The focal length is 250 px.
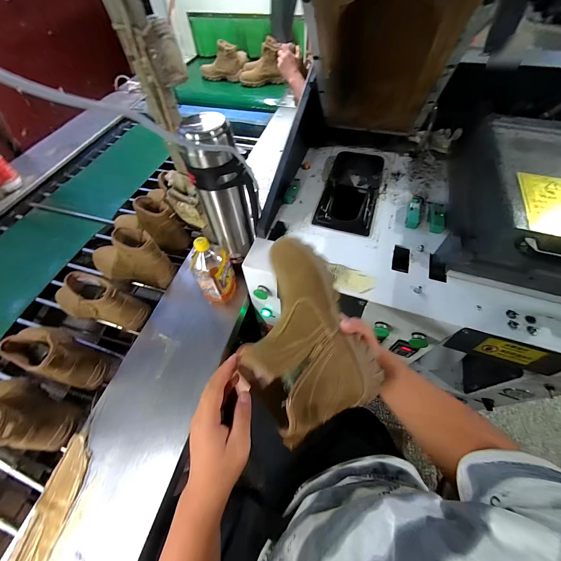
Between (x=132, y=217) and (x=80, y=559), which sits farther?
(x=132, y=217)

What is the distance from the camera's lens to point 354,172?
78.3 cm

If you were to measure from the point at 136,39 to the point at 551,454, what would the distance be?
204.4 cm

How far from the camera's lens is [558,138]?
627 mm

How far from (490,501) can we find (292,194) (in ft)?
2.27

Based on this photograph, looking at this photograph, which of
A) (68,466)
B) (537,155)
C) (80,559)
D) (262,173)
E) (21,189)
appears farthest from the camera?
(21,189)

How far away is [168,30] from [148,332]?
2.166ft

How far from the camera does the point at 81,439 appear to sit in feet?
1.82

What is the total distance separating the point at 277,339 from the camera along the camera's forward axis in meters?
0.34

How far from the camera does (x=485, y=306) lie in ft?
1.74

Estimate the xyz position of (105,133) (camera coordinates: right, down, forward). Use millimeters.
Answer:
(-1000, -842, 1440)

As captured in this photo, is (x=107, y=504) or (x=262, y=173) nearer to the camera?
(x=107, y=504)

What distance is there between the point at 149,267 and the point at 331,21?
69.5 centimetres

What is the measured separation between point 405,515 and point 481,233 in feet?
1.76

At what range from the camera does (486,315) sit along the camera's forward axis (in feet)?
1.71

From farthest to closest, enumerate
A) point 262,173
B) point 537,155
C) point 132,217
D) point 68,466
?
point 262,173 > point 132,217 > point 537,155 > point 68,466

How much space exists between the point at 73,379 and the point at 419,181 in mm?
1060

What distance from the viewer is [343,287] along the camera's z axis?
56.4 cm

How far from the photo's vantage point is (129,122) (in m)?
1.54

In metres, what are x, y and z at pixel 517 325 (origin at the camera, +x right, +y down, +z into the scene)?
(0.471, 0.089, 0.500)

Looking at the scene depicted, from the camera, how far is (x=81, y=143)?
1372mm

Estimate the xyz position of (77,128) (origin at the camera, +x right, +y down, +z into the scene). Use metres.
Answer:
(-1.103, -0.827, 1.370)

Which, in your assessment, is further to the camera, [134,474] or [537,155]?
[537,155]
